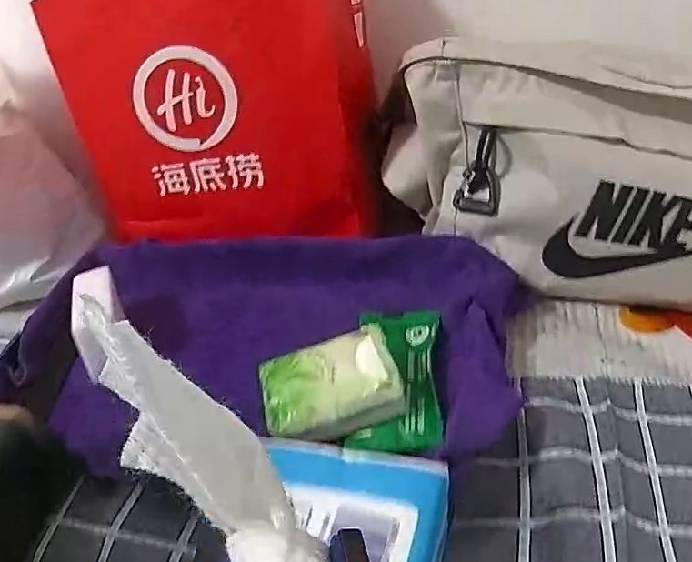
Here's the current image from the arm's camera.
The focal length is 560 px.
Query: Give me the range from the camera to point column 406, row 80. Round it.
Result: 39 centimeters
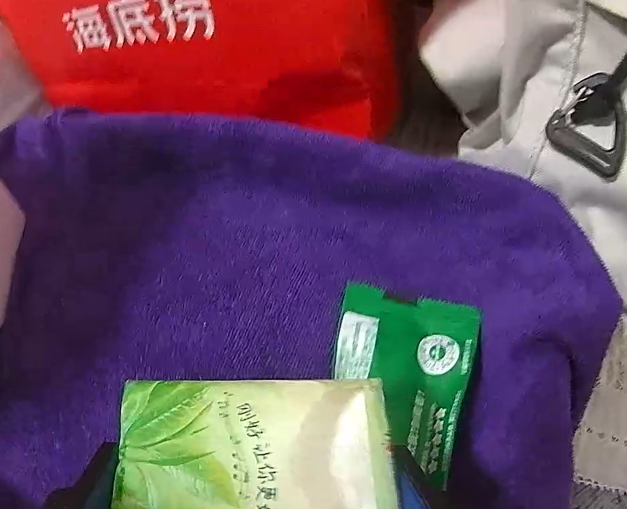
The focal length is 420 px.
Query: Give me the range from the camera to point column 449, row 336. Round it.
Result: 15 centimeters
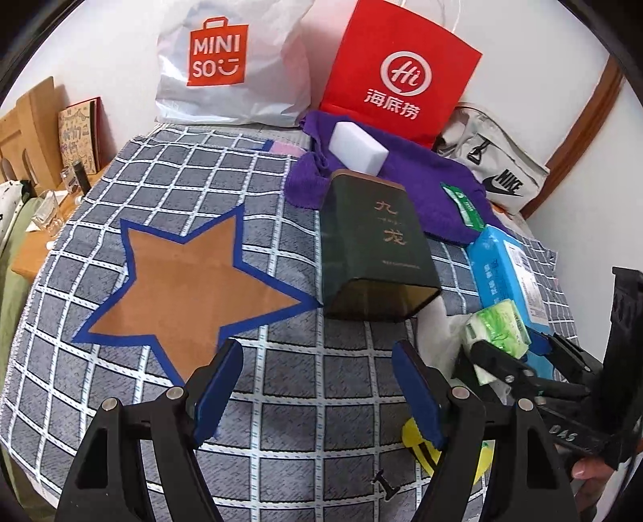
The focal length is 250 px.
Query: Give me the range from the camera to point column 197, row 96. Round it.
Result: 25 centimeters
